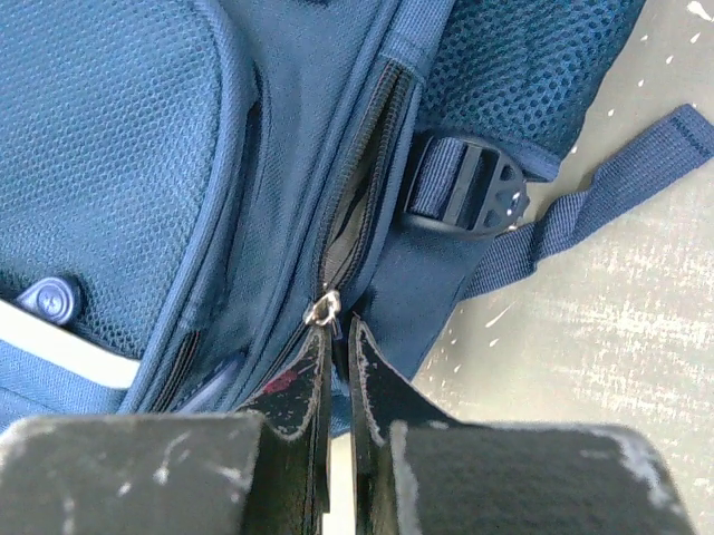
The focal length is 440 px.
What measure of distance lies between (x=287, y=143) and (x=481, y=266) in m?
0.12

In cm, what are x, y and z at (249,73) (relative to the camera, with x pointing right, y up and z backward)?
(-2.8, 5.2, -11.3)

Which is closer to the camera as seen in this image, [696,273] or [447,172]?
[447,172]

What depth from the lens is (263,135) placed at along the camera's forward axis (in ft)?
0.39

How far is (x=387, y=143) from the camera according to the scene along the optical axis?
0.416ft

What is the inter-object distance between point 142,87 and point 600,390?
21.1cm

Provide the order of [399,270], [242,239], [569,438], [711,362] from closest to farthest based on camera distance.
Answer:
[569,438] < [242,239] < [399,270] < [711,362]

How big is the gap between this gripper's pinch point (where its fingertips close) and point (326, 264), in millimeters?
29

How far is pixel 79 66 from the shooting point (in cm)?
11.3

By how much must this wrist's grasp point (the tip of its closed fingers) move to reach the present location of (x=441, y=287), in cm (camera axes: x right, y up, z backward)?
(3.5, 1.4, -1.1)

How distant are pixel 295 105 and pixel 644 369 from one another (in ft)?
0.60

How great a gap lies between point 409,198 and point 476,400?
0.12 metres

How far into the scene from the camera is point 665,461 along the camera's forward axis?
187 millimetres

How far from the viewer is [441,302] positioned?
0.16m

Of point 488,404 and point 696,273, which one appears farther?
point 488,404

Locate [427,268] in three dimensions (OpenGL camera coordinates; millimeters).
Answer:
(25, 1, -155)

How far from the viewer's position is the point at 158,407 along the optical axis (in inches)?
4.68

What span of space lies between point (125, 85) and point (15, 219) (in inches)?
1.84

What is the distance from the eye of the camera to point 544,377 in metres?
0.20

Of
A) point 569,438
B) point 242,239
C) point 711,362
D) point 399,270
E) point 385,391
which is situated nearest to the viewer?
point 569,438

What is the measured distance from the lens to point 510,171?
13.8cm

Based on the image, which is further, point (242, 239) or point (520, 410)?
point (520, 410)

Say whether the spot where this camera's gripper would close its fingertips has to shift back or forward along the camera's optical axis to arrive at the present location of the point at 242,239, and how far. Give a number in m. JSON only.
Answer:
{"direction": "back", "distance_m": 0.028}

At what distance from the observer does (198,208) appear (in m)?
0.11

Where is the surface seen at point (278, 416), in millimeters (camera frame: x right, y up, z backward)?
(-13, -25, -74)

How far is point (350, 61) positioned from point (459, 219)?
5.7 cm

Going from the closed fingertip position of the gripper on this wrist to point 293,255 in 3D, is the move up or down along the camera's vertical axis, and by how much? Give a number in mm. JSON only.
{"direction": "up", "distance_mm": 25}
